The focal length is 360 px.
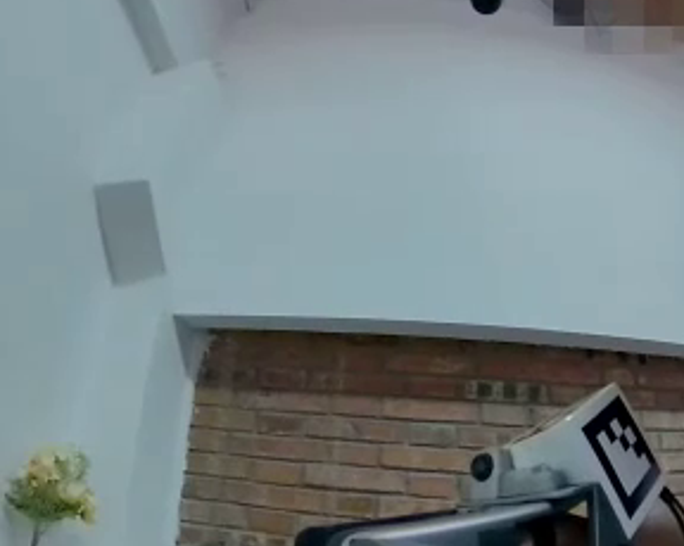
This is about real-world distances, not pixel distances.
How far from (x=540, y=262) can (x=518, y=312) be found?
0.16 m

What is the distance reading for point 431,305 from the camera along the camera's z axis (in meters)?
0.79

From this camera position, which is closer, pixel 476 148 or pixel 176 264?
pixel 176 264

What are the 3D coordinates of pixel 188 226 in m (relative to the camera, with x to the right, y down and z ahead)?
(-0.386, -0.132, 0.893)

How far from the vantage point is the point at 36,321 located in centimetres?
51.8

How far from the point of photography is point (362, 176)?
3.180ft

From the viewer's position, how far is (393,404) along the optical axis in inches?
31.85

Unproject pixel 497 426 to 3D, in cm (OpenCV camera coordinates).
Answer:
(38.4, 34.7, 78.3)

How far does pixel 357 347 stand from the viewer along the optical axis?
2.897 feet

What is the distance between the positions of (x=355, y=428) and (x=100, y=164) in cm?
85.1

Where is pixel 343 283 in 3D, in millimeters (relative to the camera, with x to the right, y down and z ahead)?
(3, 23, 811)

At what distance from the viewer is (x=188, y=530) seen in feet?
2.07

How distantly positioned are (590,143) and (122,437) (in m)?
1.53

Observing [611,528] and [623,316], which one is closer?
[611,528]

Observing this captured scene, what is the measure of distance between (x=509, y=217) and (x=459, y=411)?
1.646ft

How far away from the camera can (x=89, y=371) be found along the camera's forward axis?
62.5 centimetres

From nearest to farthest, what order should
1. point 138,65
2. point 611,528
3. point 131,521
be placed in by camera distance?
1. point 611,528
2. point 131,521
3. point 138,65

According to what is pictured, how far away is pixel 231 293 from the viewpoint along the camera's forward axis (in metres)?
0.80

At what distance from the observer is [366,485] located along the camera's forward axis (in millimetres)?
707

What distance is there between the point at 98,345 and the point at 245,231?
17.28 inches

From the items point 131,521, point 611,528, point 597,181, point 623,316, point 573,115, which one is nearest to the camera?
point 611,528

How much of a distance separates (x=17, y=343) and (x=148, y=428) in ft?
1.01

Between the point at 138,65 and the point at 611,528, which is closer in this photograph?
the point at 611,528
